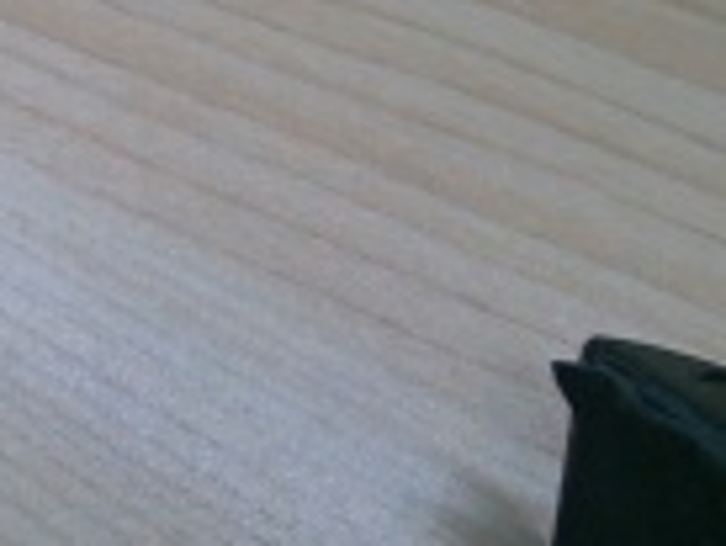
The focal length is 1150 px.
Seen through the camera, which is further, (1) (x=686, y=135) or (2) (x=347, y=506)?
(1) (x=686, y=135)

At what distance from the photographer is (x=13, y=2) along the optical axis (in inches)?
5.45

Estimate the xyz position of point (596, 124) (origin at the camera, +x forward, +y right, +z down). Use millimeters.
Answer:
(145, 26, -17)

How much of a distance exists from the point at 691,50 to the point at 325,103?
45 mm

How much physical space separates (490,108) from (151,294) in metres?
0.046

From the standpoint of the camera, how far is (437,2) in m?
0.151

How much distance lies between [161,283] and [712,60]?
0.074 meters

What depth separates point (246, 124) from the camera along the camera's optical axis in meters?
0.138

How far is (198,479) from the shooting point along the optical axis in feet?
0.381

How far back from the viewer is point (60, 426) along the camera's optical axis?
11.5 centimetres

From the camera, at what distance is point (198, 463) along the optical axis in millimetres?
117

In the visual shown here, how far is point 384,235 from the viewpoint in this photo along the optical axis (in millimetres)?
135

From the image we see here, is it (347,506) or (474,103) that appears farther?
(474,103)

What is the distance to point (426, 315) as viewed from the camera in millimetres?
131

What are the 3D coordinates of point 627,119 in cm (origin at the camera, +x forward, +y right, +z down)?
(14.7, 2.9, -1.8)

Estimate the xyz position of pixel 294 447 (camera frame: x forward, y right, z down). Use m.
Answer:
(0.120, -0.007, 0.018)

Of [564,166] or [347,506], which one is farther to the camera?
[564,166]

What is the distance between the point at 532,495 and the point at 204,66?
6.2 centimetres

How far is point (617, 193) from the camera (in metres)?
0.143

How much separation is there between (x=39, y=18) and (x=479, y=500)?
0.076m

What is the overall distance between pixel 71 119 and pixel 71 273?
0.021 meters
